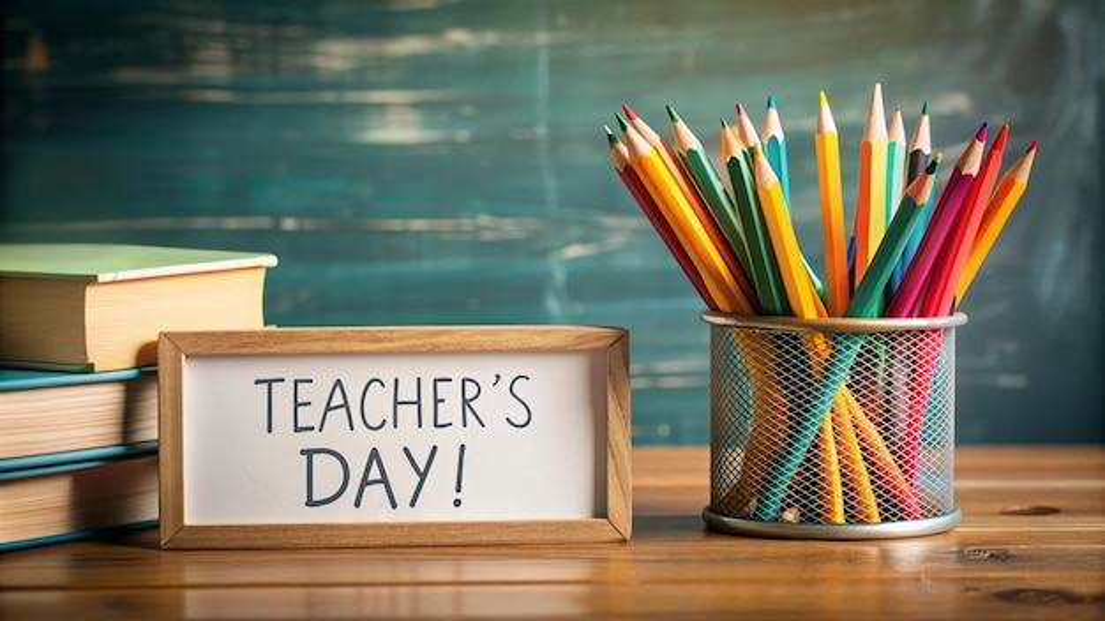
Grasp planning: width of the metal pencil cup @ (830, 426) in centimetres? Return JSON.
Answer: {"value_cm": 9}
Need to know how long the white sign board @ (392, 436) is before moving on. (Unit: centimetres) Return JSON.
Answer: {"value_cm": 17}
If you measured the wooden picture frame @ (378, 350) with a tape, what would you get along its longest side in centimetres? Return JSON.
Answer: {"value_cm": 17}
